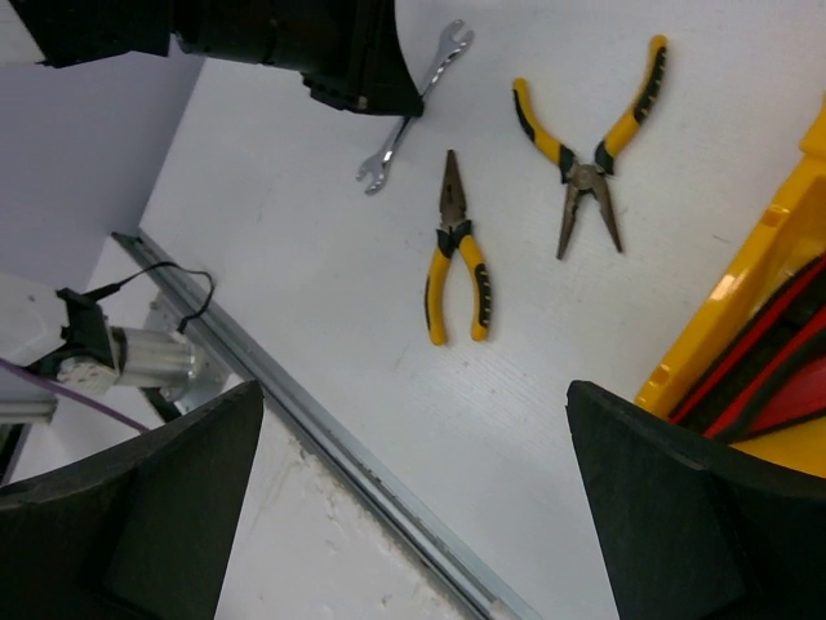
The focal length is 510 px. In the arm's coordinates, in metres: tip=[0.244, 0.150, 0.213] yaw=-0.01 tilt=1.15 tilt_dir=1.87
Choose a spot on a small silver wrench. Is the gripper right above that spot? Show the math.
Small silver wrench: at (452, 48)
Where the gripper would land: (612, 407)
Offset right in the picture ≈ -0.108 m
Offset up in the picture ≈ 0.317 m
Picture right, in the arm's axes = (cos(yaw), sin(yaw)) = (cos(-0.01), sin(-0.01)) = (1.000, -0.010)
Picture up, in the arm's axes = (-sin(yaw), cos(yaw)) = (0.010, 1.000)
Move = offset right · picture right + offset up · picture up = -0.108 · (1.000, -0.010) + 0.317 · (0.010, 1.000) = (-0.105, 0.318) m
Target = tip + move = (0.244, 0.150) + (-0.105, 0.318) = (0.139, 0.468) m
Distance to move = √((-0.105)² + 0.318²) = 0.335 m
Lined up (within 0.02 m)? 0.335 ≥ 0.02, so no
